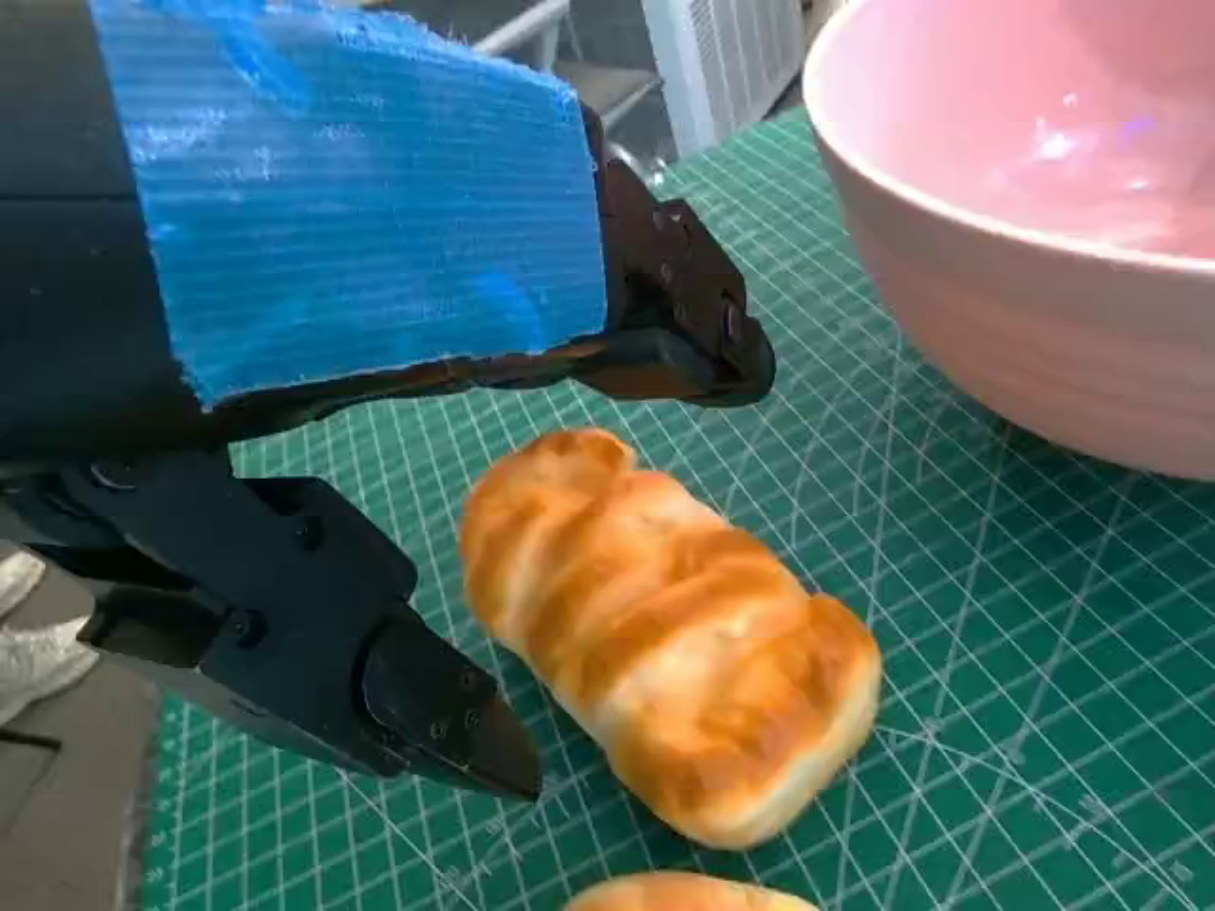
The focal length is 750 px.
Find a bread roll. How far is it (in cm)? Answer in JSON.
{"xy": [669, 631], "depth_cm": 15.2}
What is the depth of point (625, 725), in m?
0.150
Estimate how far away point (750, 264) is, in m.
0.296
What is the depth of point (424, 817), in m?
0.184
